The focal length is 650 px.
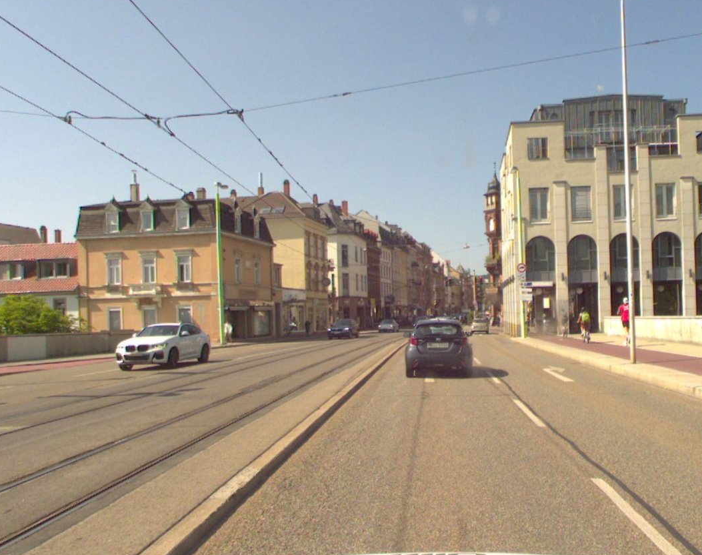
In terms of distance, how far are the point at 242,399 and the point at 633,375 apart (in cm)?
924

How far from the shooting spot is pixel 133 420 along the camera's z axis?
1031 centimetres

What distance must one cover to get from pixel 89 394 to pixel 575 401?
33.3 feet

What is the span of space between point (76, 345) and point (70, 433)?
2776 centimetres

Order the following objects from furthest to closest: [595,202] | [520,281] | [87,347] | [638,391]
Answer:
[595,202], [520,281], [87,347], [638,391]

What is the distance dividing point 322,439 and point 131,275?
148ft

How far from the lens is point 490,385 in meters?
14.1

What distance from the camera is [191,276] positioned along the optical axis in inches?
1936

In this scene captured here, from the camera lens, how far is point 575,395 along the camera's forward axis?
11.8 meters

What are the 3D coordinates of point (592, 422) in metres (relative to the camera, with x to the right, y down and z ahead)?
(3.49, 2.06, 8.88)

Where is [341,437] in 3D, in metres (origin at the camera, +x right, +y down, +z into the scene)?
(-0.09, 2.07, 8.41)

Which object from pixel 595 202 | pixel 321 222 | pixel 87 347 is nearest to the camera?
pixel 87 347

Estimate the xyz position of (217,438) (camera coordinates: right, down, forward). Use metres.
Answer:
(-1.65, 2.01, 8.33)

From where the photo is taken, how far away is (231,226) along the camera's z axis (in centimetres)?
5159

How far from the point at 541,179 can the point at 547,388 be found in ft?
108

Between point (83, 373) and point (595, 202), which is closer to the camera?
point (83, 373)

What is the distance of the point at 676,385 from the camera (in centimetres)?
1215

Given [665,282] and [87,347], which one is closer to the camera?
[87,347]

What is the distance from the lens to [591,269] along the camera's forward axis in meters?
42.8

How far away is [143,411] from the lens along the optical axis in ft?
37.6

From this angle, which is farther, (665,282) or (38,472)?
(665,282)

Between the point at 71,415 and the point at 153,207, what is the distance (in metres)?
40.6

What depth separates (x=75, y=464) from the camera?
7205mm
